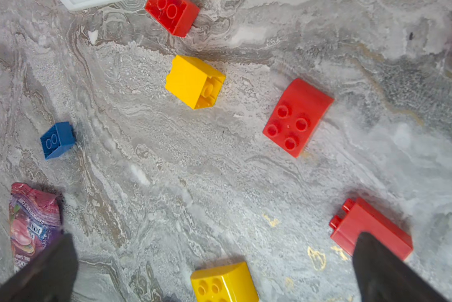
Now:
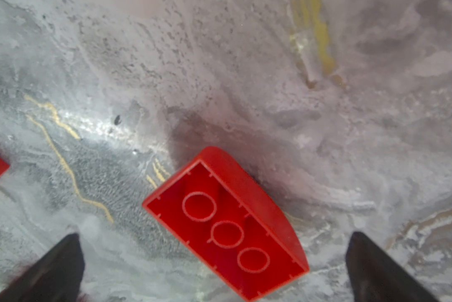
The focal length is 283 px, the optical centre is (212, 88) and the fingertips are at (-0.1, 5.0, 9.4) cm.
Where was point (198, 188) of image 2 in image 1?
out of view
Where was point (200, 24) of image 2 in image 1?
out of view
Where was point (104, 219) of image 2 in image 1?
[414, 124]
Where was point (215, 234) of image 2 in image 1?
out of view
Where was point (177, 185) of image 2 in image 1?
out of view
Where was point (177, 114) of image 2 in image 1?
out of view
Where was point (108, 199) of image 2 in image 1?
[414, 104]
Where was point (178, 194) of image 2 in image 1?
out of view
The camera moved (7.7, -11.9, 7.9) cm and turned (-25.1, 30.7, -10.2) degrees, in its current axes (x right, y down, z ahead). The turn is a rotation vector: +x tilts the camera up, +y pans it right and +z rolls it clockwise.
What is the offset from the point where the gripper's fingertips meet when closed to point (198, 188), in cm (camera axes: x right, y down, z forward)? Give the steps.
Match in image 1: out of view, so can't triangulate
Estimated depth ≈ 10.6 cm
Right of the camera ≈ -0.5 cm
Down from the camera ≈ 3.5 cm
From the fingertips = (right, down, depth) − fingertips = (-0.5, 3.5, 10.6) − (-0.1, 5.0, 9.4) = (-0.4, -1.5, 1.2) cm
Between the fingers? no
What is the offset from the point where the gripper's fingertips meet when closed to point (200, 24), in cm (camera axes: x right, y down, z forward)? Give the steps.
Match in image 1: out of view, so can't triangulate
Estimated depth ≈ 10.6 cm
Right of the camera = (x − centre x) × depth / focal length = (200 − 212) × 10.6 / 283 = -0.4 cm
Down from the camera = (y − centre y) × depth / focal length = (24 − 88) × 10.6 / 283 = -2.4 cm
From the fingertips = (right, down, depth) − fingertips = (-0.4, -2.4, 10.6) − (-0.1, 5.0, 9.4) = (-0.3, -7.4, 1.2) cm
Between the fingers? no
